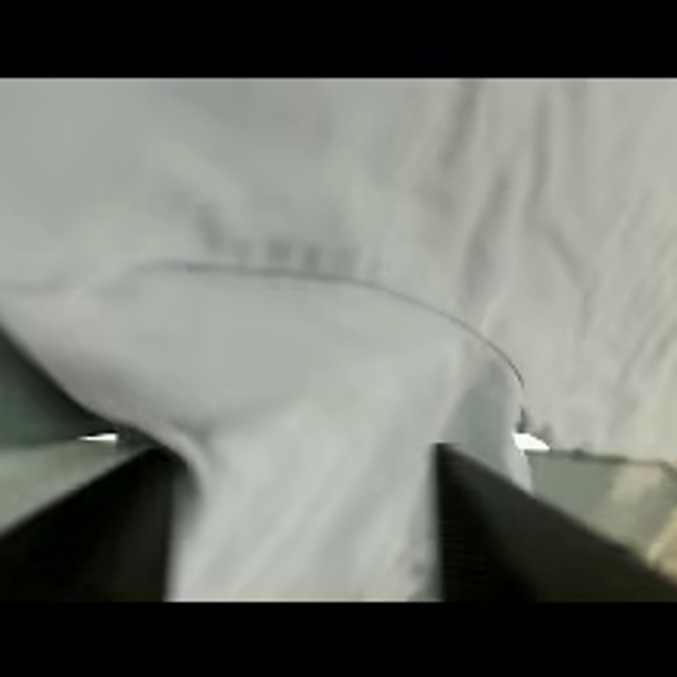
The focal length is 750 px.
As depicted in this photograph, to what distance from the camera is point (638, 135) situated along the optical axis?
23.2 cm

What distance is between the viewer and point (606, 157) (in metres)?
0.23

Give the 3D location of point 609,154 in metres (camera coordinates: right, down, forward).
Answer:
(0.082, -0.055, 0.229)

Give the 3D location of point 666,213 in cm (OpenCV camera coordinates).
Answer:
(11.6, -4.4, 27.1)

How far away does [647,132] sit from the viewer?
0.23 metres

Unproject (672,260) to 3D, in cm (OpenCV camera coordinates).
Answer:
(12.9, -3.0, 29.5)

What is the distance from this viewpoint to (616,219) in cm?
25.4

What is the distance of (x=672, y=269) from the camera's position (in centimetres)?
29.9

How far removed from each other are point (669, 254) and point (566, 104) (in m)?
0.11

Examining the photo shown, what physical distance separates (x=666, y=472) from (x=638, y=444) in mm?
88

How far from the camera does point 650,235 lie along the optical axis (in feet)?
0.90

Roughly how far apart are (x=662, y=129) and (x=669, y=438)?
224 mm

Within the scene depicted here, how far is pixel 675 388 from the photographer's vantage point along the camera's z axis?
0.37 m

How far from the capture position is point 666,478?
1.515ft

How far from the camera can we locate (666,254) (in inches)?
11.39
